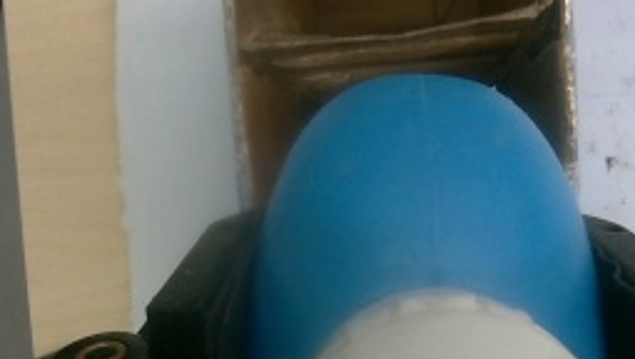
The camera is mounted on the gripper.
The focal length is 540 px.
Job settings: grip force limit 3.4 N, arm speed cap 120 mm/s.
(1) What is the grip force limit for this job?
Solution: 3.4 N
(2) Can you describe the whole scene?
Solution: A rounded blue object with a white part near the camera fills the lower middle of the view, with dark gripper parts on either side. Behind it is an open brown box that looks like cardboard. Pale surfaces lie on both sides, with a light wood-coloured strip toward the left.
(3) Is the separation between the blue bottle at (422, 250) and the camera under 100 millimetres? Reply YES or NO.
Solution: YES
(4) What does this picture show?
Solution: A close-up of a smooth, rounded blue object with a white part at the bottom of the view, held between dark gripper jaws in front of an open brown box.
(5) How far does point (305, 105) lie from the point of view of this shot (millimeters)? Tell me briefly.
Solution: Around 248 millimetres.
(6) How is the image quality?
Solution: The image is soft and slightly blurry, with dim, fairly even lighting.
